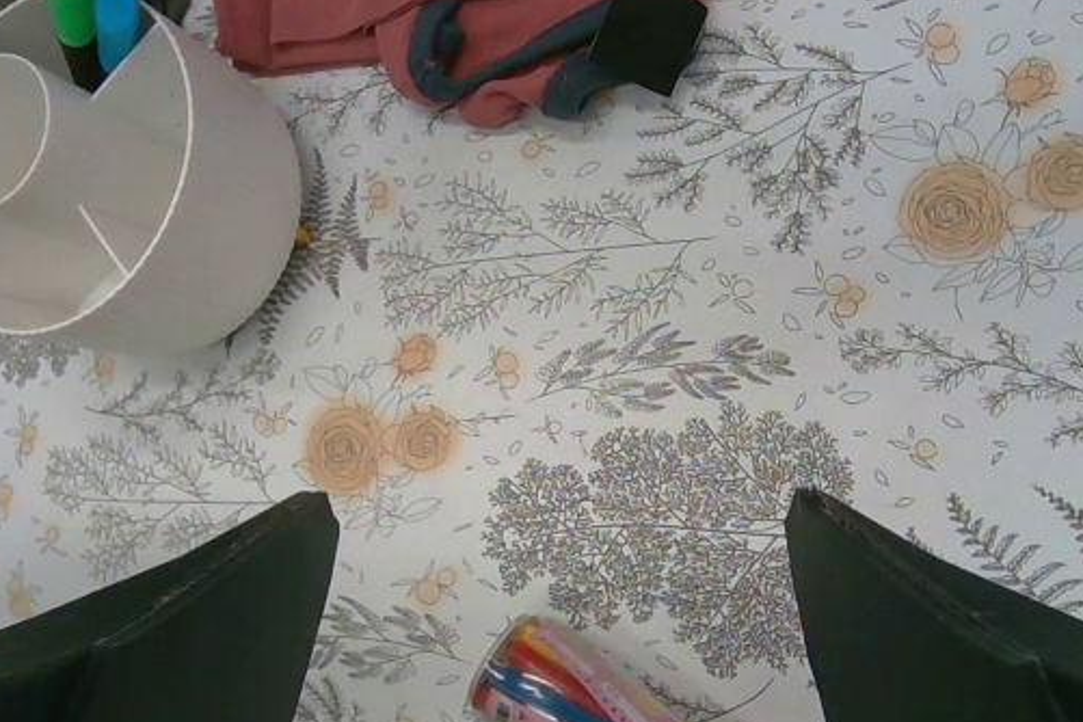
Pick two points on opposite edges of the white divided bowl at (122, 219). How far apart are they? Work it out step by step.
Actual size: about 11.8 cm
Edges: (78, 344), (132, 53)
Size in pixels = sqrt((132 - 78)^2 + (344 - 53)^2) = 296 px
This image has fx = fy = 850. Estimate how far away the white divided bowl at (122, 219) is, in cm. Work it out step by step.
Depth = focal length * actual size / size in pixels = 850 * 11.8 / 296 = 33.9 cm
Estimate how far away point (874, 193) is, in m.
0.335
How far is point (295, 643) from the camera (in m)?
0.128
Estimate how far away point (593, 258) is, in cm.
36.8
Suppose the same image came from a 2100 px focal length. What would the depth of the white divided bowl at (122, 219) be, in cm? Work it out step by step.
Depth = focal length * actual size / size in pixels = 2100 * 11.8 / 296 = 83.7 cm
